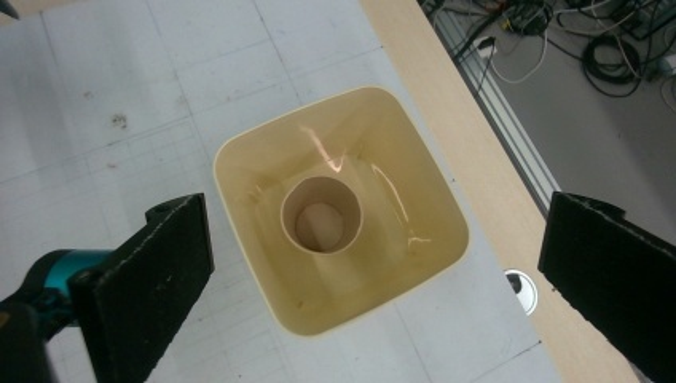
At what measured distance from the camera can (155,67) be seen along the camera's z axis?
1.384ft

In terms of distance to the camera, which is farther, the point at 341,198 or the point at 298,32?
the point at 298,32

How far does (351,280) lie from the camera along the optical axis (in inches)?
14.67

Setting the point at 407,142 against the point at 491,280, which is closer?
the point at 407,142

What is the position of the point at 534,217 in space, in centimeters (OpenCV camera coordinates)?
(24.6, 3.3, 42.9)

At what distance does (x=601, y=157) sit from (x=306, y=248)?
1.334 metres

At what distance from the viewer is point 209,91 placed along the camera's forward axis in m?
0.419

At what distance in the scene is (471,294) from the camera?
1.258 feet

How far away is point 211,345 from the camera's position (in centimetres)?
34.7

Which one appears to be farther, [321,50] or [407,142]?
[321,50]

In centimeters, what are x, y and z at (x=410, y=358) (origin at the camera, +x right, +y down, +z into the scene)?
(7.6, 17.5, 36.1)

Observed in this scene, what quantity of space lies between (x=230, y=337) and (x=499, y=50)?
1.403 m

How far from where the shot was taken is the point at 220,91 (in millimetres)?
420

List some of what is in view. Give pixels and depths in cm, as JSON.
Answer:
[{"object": "cup", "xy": [319, 216], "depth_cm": 38.0}, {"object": "small white round fitting", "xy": [520, 288], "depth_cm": 40.5}, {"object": "bin", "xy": [415, 198], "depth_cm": 33.4}]

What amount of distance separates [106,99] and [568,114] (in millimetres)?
1442

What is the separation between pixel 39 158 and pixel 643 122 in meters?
1.757

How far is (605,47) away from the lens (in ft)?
4.478

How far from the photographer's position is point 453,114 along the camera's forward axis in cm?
44.3
